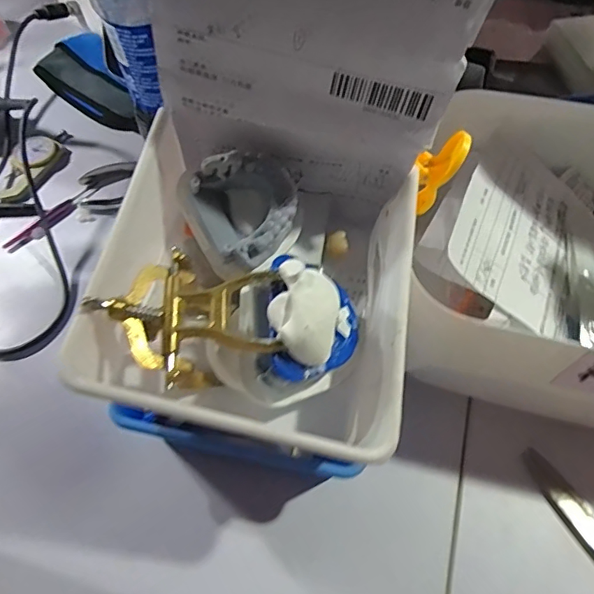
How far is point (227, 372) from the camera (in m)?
0.24
